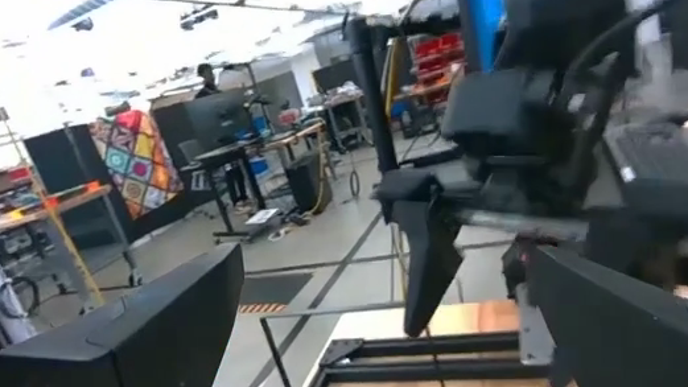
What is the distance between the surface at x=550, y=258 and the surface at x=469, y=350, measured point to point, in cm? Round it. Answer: They're about 56 cm apart.
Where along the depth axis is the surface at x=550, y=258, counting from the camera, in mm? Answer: The surface at x=550, y=258 sits about 97 mm away.
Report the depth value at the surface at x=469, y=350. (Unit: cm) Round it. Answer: It's about 60 cm away.
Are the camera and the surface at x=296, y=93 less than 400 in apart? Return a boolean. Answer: True
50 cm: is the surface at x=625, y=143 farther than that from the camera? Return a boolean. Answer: True
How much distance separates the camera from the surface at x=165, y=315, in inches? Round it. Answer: Somewhere near 3 in.
